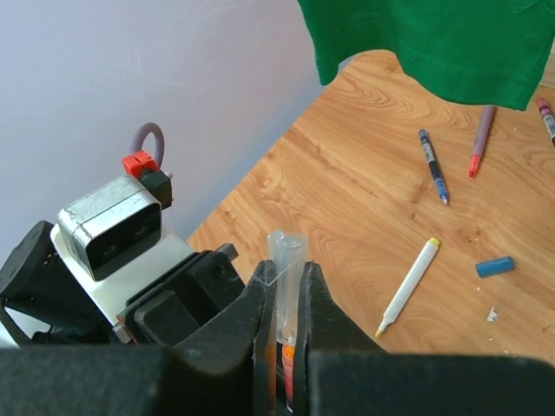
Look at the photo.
How far into the scene is point [144, 159], counting from the camera? I need it in inches. Answer: 9.7
Compute the norm of the vector from point [95, 271] to point [38, 9]. I need it in inches. Answer: 19.8
In this picture, how far from the camera is point [38, 9]? I need it in inches. Answer: 22.7
At what distance from the camera does point [547, 387] appear? I need it in inches. Answer: 1.2
Is point [322, 14] located more distant from the camera compared to point [250, 67]? Answer: no
